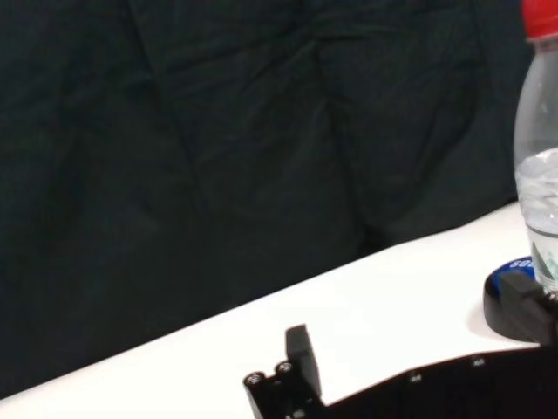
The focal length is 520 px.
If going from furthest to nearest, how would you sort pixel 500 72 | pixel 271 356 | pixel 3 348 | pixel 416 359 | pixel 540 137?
pixel 500 72 > pixel 3 348 > pixel 271 356 > pixel 416 359 > pixel 540 137

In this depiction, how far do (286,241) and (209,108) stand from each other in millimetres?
170

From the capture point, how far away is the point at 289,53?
54.5 cm

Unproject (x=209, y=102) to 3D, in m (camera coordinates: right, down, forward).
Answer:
(-0.075, -0.116, 0.520)

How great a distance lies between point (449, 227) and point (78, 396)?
1.441ft

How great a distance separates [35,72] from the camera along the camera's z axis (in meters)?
0.468

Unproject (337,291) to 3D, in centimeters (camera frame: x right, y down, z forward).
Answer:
(5.6, 7.6, 55.5)

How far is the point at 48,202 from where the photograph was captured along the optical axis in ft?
1.638

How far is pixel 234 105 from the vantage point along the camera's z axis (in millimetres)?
530

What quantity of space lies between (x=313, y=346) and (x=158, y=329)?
0.201m

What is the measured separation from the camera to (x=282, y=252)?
0.593 m

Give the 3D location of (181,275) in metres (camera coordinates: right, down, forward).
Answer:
(-0.111, 0.060, 0.564)

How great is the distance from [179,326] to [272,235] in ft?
0.474

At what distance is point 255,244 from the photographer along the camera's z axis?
22.84 inches

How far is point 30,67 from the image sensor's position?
46.6cm

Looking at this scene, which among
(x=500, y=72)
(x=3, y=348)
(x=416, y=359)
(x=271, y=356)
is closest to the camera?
(x=416, y=359)

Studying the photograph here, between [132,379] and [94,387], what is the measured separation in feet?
0.137

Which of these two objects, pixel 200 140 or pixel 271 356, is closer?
pixel 271 356

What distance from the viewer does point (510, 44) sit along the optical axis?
1.925ft

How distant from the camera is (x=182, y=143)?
522mm

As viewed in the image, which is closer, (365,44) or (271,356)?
(271,356)

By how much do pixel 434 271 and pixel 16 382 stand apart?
44.1cm

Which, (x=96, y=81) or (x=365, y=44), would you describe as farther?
(x=365, y=44)
